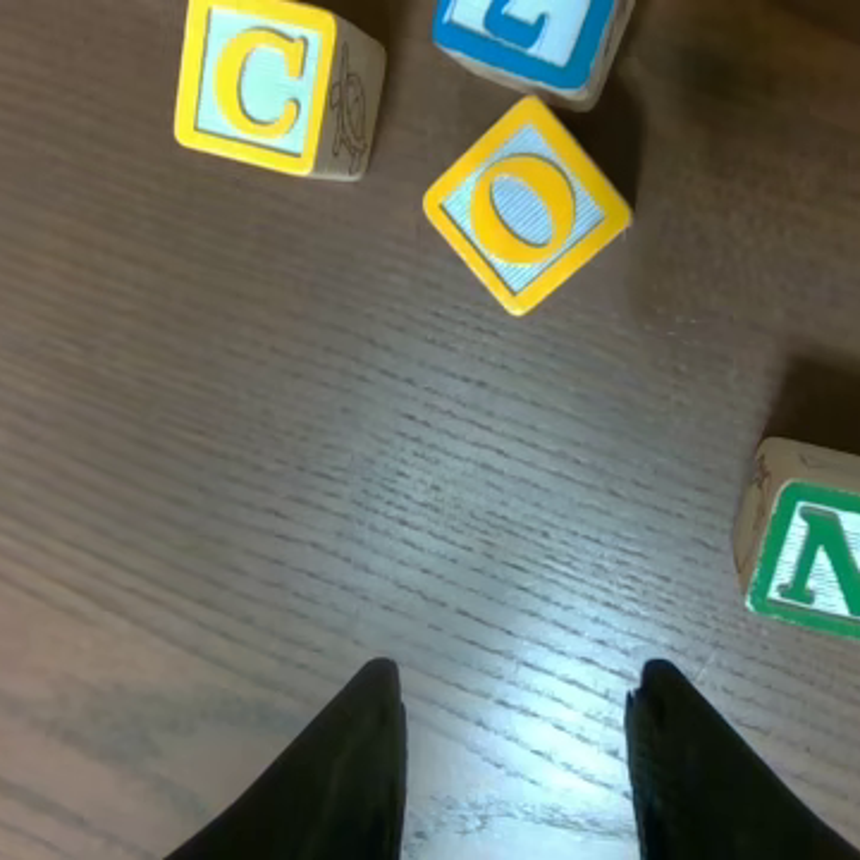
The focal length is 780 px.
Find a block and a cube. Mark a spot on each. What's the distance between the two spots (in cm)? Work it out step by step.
Block: pixel (283, 70), depth ≈ 14.4 cm
Cube: pixel (834, 526), depth ≈ 15.1 cm
Gap across the image ≈ 13.6 cm
Depth gap = 15.1 − 14.4 = 0.7 cm
Total distance = √(gap across the image² + depth gap²) = √(13.6² + 0.7²) = 13.6 cm
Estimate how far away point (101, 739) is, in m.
0.237
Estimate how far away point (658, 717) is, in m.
0.079
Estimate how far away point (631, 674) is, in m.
0.201
